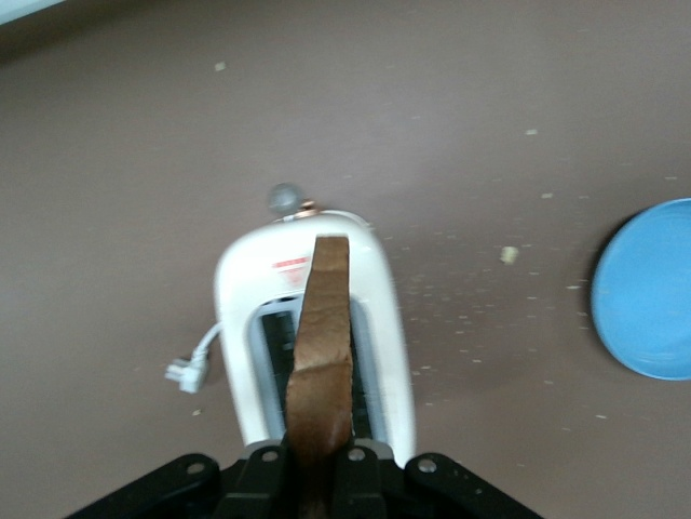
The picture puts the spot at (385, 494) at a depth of 10.6 cm.
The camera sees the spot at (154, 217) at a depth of 44.1 cm.
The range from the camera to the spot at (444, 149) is 43.9 cm.
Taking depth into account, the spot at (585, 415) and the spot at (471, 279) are 21.4 cm apart.
